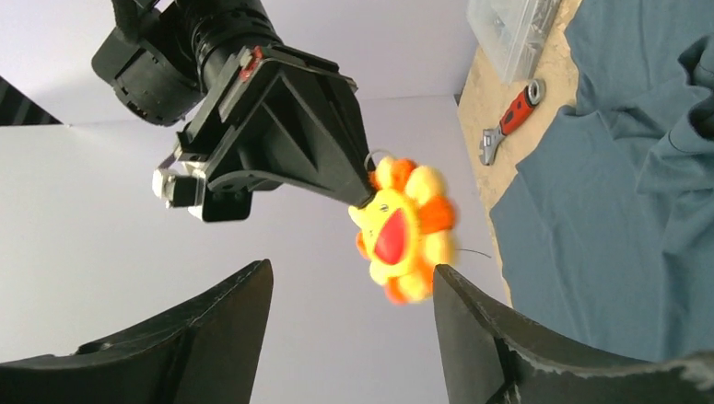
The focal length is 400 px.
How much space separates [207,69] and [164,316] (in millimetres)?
199

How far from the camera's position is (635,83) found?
364 mm

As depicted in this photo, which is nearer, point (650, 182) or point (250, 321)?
point (250, 321)

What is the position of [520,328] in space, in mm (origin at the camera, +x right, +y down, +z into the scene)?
(36, 27, 85)

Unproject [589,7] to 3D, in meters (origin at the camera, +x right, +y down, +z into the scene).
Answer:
(0.252, -0.211, 0.420)

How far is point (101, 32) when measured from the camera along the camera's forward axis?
71.6cm

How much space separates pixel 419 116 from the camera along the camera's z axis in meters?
0.934

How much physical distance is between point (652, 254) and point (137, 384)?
1.396 ft

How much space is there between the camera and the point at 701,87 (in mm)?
257

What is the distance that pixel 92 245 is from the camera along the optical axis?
80.0 centimetres

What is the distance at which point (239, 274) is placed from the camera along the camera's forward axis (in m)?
0.126

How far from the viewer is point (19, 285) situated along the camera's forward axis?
0.765m

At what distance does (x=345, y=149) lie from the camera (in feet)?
0.649

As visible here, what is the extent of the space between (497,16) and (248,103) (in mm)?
496

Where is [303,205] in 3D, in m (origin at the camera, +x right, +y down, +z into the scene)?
(-0.110, 0.008, 0.826)

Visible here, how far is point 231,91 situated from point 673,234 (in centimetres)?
35.0

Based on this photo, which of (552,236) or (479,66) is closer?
(552,236)

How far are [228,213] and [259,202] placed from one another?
1.749ft

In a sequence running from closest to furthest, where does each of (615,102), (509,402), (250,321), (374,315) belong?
(509,402), (250,321), (615,102), (374,315)

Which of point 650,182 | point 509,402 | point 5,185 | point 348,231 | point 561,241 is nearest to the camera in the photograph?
point 509,402

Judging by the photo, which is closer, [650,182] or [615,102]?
[650,182]

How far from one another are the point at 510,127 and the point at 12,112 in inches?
82.12

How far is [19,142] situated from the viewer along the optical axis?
35.97 inches
